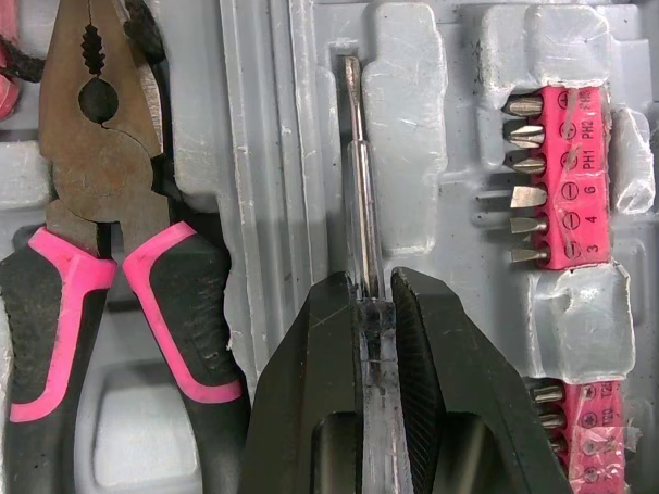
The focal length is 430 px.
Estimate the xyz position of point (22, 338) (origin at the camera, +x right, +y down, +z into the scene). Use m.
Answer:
(-0.069, 0.021, 0.097)

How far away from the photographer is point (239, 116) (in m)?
0.101

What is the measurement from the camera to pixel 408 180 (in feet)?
0.350

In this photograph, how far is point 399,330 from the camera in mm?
92

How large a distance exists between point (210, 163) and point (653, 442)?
0.490ft

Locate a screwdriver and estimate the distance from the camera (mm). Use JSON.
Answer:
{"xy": [359, 176], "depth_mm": 105}

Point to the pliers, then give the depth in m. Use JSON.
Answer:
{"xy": [99, 154], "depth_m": 0.097}

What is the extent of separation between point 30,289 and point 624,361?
5.86 inches

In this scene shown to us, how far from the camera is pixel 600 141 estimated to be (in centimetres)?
11.1

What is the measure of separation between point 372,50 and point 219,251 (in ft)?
0.205

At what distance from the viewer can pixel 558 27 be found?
10.9cm

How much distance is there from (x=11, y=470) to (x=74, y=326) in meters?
0.038

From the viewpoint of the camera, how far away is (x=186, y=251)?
0.326 ft

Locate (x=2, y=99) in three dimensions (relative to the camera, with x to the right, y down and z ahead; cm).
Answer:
(-7.5, -3.4, 9.9)

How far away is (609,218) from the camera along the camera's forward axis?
0.378 feet

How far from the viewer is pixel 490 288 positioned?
11.5 cm

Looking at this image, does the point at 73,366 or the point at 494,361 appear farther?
the point at 73,366

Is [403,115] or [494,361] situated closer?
[494,361]

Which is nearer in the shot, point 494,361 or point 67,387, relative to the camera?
point 494,361
